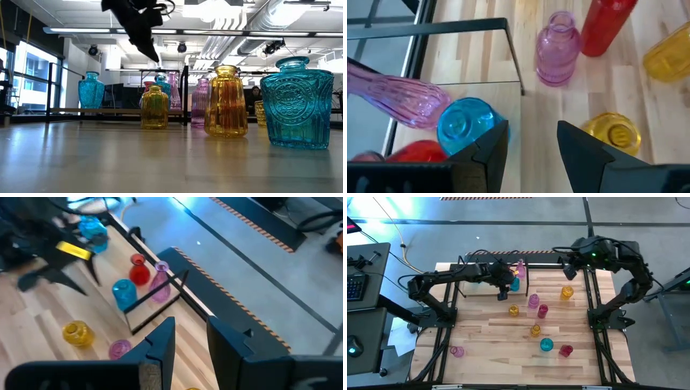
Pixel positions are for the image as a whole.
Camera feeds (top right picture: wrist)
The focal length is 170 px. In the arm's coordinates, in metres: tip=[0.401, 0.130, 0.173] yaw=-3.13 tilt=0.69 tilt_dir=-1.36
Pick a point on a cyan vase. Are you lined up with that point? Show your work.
Cyan vase: at (465, 120)
Where the gripper would land, going straight down: (545, 145)
Error right in the picture ≈ -0.064 m
Error up in the picture ≈ 0.013 m
Picture right, in the arm's axes = (cos(yaw), sin(yaw)) = (cos(-3.13), sin(-3.13)) = (-1.000, -0.012)
Picture up, in the arm's axes = (-sin(yaw), cos(yaw)) = (0.012, -1.000)
Move = error right × picture right + error up × picture up = -0.064 × (-1.000, -0.012) + 0.013 × (0.012, -1.000) = (0.064, -0.012) m
Target = tip + move = (0.401, 0.130) + (0.064, -0.012) = (0.465, 0.118) m
Distance to move = √(0.064² + (-0.012)²) = 0.065 m
Lined up (within 0.02 m)? 0.065 ≥ 0.02, so no
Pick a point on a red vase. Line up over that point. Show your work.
Red vase: at (417, 151)
Where the gripper would land, going straight down: (545, 145)
Error right in the picture ≈ -0.145 m
Error up in the picture ≈ -0.012 m
Picture right, in the arm's axes = (cos(yaw), sin(yaw)) = (cos(-3.13), sin(-3.13)) = (-1.000, -0.012)
Picture up, in the arm's axes = (-sin(yaw), cos(yaw)) = (0.012, -1.000)
Move = error right × picture right + error up × picture up = -0.145 × (-1.000, -0.012) + (-0.012) × (0.012, -1.000) = (0.145, 0.014) m
Target = tip + move = (0.401, 0.130) + (0.145, 0.014) = (0.546, 0.144) m
Distance to move = √(0.145² + 0.014²) = 0.146 m
Lined up before moving (within 0.02 m)? 0.146 ≥ 0.02, so no
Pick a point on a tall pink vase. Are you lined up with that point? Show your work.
Tall pink vase: at (397, 96)
Where the gripper would land, going straight down: (545, 145)
Error right in the picture ≈ -0.153 m
Error up in the picture ≈ 0.045 m
Picture right, in the arm's axes = (cos(yaw), sin(yaw)) = (cos(-3.13), sin(-3.13)) = (-1.000, -0.012)
Picture up, in the arm's axes = (-sin(yaw), cos(yaw)) = (0.012, -1.000)
Move = error right × picture right + error up × picture up = -0.153 × (-1.000, -0.012) + 0.045 × (0.012, -1.000) = (0.154, -0.043) m
Target = tip + move = (0.401, 0.130) + (0.154, -0.043) = (0.555, 0.087) m
Distance to move = √(0.154² + (-0.043)²) = 0.160 m
Lined up (within 0.02 m)? 0.160 ≥ 0.02, so no
